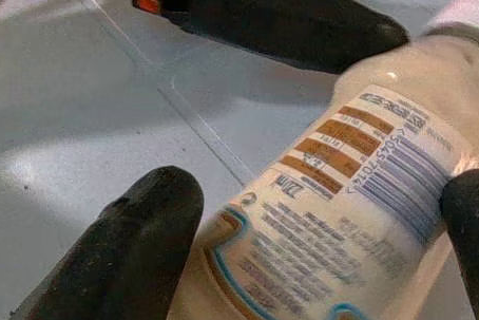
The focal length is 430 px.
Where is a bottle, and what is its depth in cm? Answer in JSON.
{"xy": [307, 280], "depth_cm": 9.3}
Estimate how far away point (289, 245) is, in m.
0.092
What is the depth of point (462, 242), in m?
0.086
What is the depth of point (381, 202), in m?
0.102
